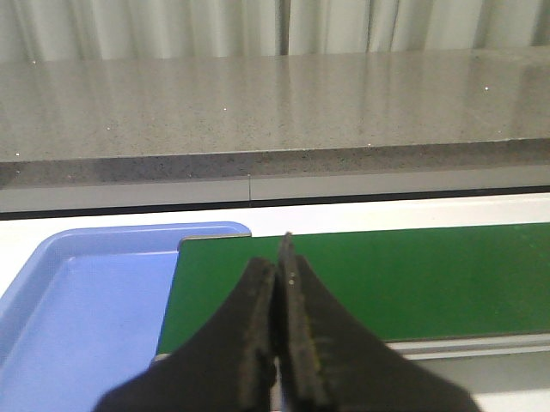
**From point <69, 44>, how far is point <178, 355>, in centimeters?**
Approx. 118.8 cm.

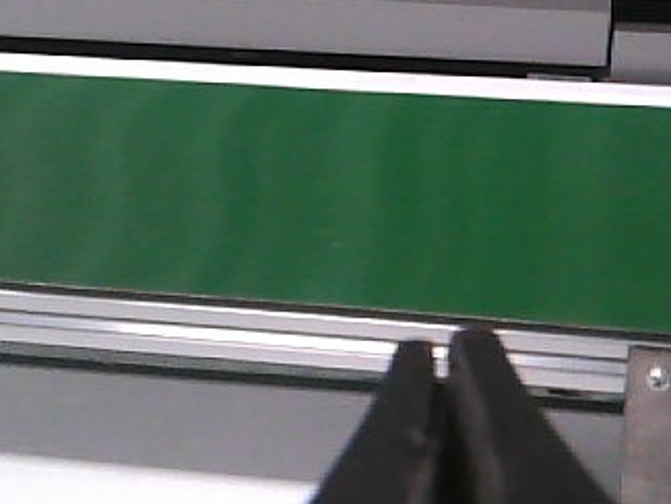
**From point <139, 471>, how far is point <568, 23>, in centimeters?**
Approx. 35.8 cm.

